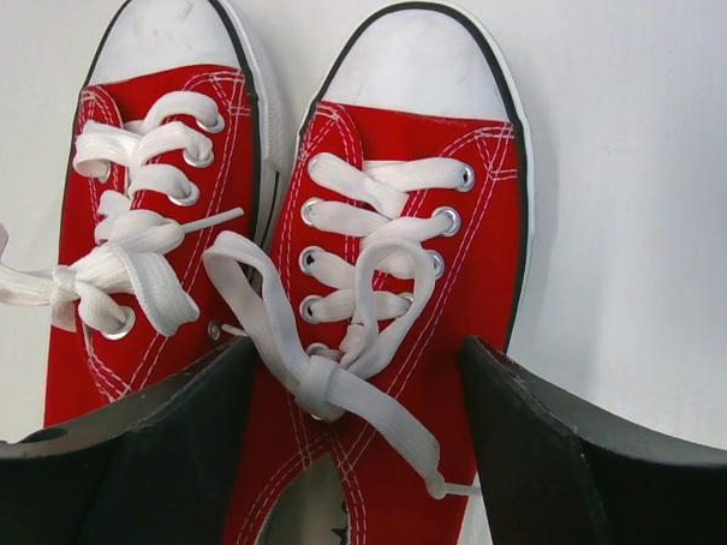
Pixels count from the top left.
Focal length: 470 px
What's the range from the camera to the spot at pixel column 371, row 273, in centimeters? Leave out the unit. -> 13.8
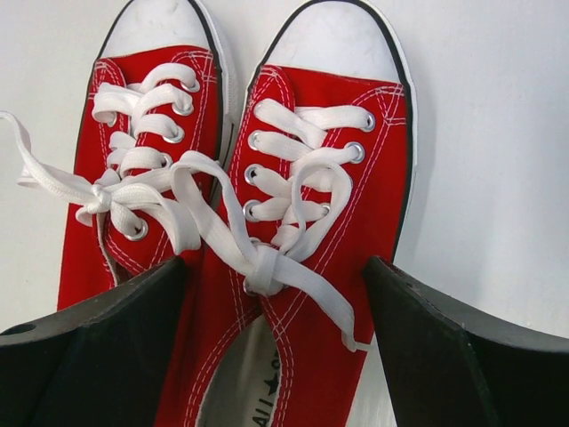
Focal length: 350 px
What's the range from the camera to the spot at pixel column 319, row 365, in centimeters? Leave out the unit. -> 12.7
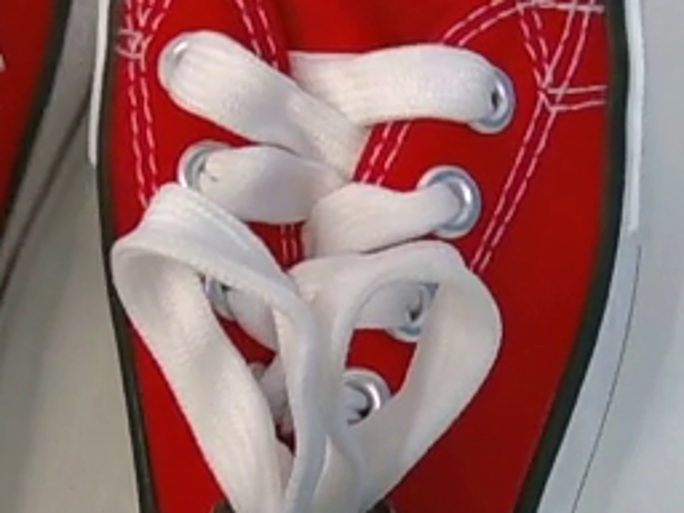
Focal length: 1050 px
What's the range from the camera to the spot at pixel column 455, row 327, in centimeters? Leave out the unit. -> 13.1
